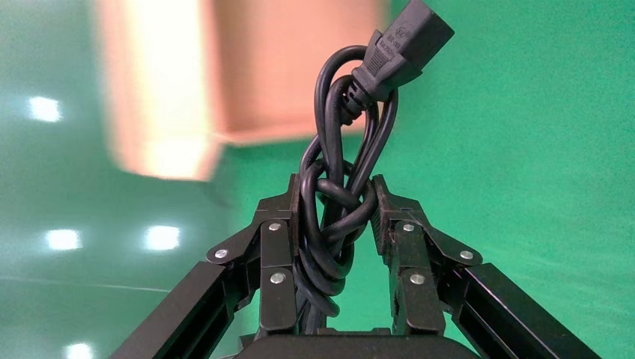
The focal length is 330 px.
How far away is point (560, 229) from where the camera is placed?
0.315m

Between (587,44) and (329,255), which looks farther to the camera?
(587,44)

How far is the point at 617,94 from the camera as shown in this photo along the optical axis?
0.957 feet

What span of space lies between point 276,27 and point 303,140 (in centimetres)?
13.7

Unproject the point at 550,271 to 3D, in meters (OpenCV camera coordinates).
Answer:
(0.233, 0.089, 0.323)

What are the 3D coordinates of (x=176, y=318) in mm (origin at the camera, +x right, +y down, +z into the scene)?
(-37, 35, 84)

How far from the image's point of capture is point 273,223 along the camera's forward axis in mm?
121

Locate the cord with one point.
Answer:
(344, 187)

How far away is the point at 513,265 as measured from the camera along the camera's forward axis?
0.332 m

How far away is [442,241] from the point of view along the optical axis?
0.387 ft

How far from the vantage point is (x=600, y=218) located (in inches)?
11.98

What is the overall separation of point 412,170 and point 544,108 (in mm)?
135

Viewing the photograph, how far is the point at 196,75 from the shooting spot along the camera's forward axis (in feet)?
1.338

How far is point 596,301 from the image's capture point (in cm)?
31.5

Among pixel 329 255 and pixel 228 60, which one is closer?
pixel 329 255

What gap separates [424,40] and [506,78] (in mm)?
247

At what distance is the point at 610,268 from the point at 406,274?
0.332 metres

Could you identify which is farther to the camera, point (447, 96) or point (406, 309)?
point (447, 96)
